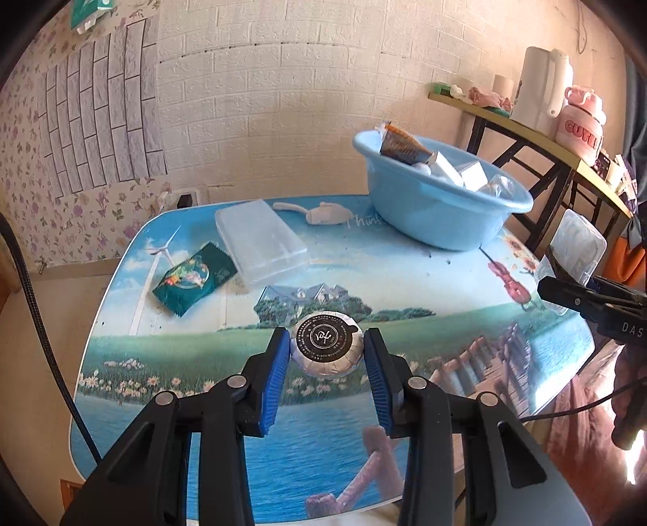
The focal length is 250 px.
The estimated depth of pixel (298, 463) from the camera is 11 centimeters.
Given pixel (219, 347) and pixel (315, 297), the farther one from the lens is pixel (315, 297).
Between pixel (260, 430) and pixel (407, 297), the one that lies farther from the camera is pixel (407, 297).
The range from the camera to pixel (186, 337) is 17 centimeters.
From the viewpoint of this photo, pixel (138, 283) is 20 centimeters away.
